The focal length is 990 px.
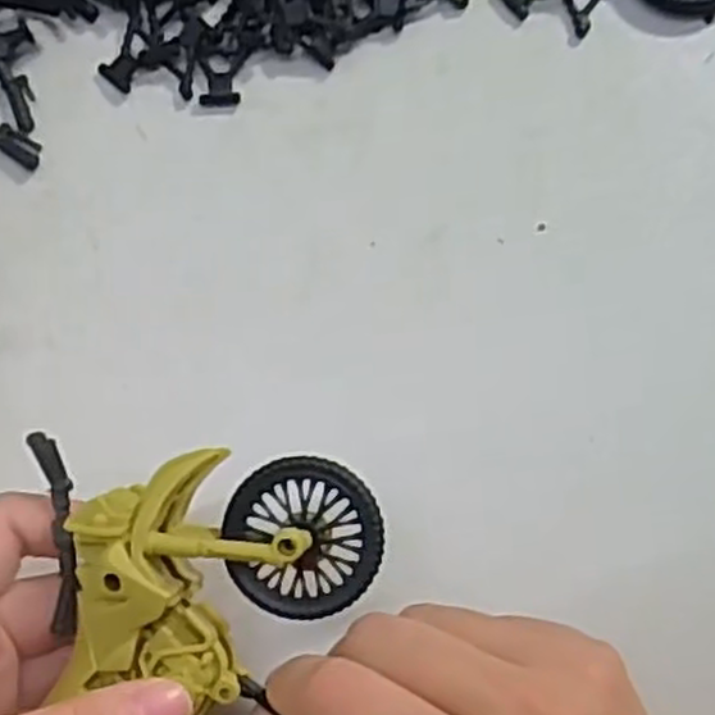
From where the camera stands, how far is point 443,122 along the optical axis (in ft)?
0.981

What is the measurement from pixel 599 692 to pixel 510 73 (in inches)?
7.12

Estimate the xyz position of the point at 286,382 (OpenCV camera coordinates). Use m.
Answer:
(-0.021, 0.008, 0.285)

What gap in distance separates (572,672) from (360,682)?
0.147 feet

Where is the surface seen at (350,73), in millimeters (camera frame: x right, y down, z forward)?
(-2, -80, 302)

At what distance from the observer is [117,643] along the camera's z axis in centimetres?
21.7

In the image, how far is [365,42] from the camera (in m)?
0.304

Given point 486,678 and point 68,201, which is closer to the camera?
point 486,678

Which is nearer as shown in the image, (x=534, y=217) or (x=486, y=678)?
(x=486, y=678)

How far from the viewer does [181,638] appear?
220mm

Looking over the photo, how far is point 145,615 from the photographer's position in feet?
0.703

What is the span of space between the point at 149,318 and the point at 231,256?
30 mm

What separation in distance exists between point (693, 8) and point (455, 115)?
7.3 cm

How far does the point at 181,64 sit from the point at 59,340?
8.8 cm

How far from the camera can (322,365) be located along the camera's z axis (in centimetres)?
28.5

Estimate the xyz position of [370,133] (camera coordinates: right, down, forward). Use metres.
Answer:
(0.004, -0.063, 0.299)

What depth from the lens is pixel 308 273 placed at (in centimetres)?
28.9

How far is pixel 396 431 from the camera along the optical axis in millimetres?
282

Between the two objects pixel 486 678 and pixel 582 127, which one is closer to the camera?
pixel 486 678

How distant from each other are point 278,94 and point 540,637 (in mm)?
175

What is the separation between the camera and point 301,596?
22.9 centimetres
